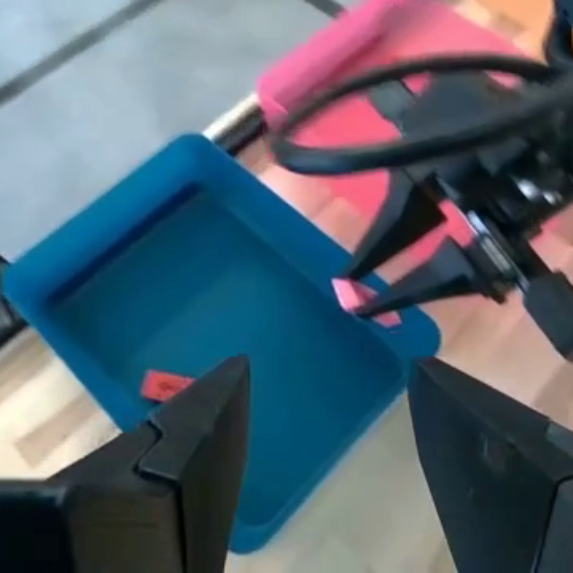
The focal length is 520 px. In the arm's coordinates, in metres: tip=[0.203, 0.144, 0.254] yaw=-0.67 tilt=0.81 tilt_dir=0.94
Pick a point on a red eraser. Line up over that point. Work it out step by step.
Red eraser: pixel (163, 382)
Spot straight below the gripper: (322, 493)
Error right in the image: about -0.115 m
Error up in the image: about 0.075 m
Image right, in the arm's axes = (cos(yaw), sin(yaw)) = (cos(-0.67), sin(-0.67)) = (0.784, -0.621)
Image up, in the arm's axes = (-sin(yaw), cos(yaw)) = (0.621, 0.784)
Move = error right * image right + error up * image up = -0.115 * (0.784, -0.621) + 0.075 * (0.621, 0.784) = (-0.044, 0.130) m
Goal = tip + move = (0.203, 0.144) + (-0.044, 0.130) = (0.159, 0.274) m
Length of the move = sqrt((-0.044)^2 + 0.130^2) = 0.137 m
Lined up before the move (within 0.02 m)? 0.137 >= 0.02, so no
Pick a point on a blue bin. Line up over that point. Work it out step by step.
Blue bin: pixel (177, 280)
Spot straight below the gripper: (322, 493)
Error right in the image: about -0.115 m
Error up in the image: about 0.161 m
Image right, in the arm's axes = (cos(yaw), sin(yaw)) = (cos(-0.67), sin(-0.67)) = (0.784, -0.621)
Image up, in the arm's axes = (-sin(yaw), cos(yaw)) = (0.621, 0.784)
Move = error right * image right + error up * image up = -0.115 * (0.784, -0.621) + 0.161 * (0.621, 0.784) = (0.010, 0.198) m
Goal = tip + move = (0.203, 0.144) + (0.010, 0.198) = (0.213, 0.342) m
Length of the move = sqrt(0.010^2 + 0.198^2) = 0.198 m
Lined up before the move (within 0.02 m)? 0.198 >= 0.02, so no
